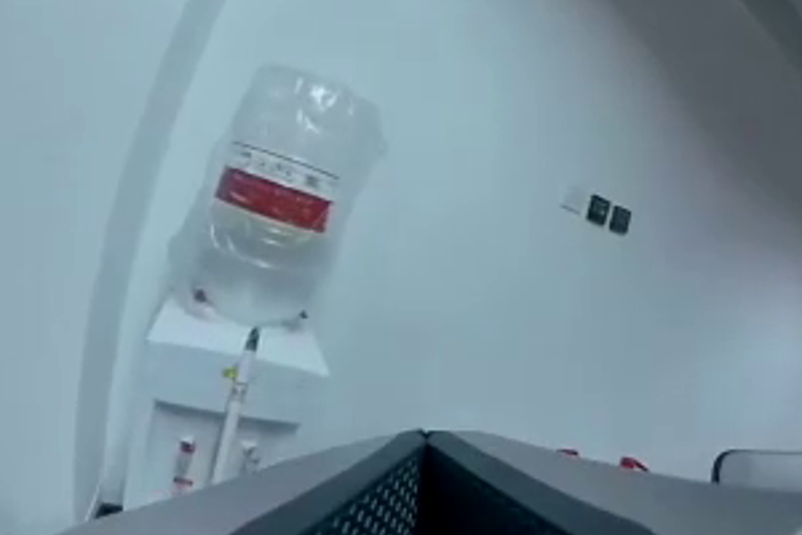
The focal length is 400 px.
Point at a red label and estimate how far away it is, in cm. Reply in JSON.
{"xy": [263, 196], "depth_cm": 62.0}
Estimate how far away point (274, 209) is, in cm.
62.4
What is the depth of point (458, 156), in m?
1.17
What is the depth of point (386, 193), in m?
1.09
